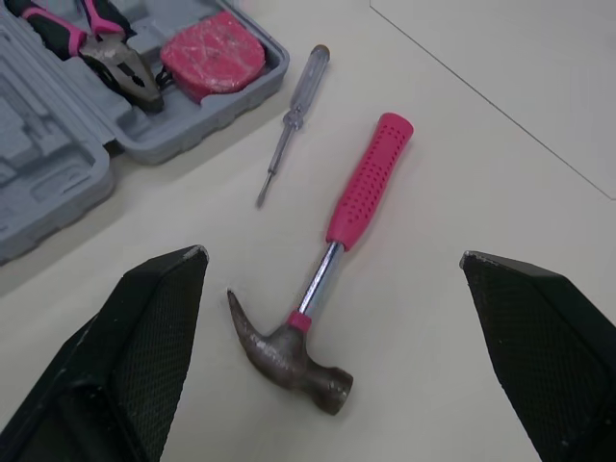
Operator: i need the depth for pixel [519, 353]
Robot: 76 millimeters.
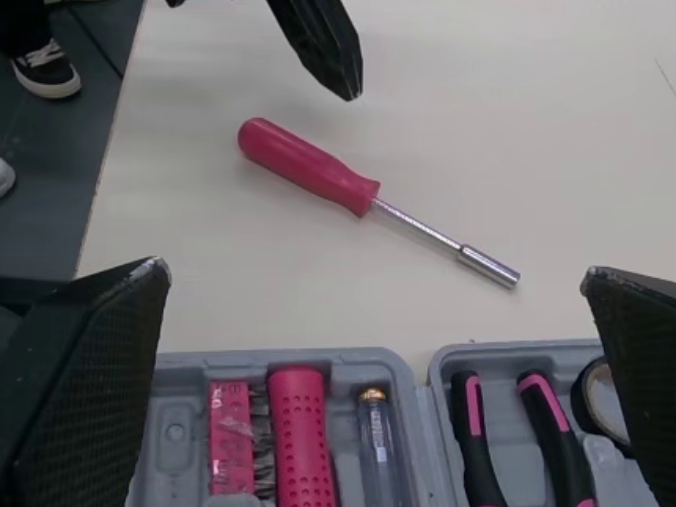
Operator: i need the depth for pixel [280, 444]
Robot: 236 millimeters.
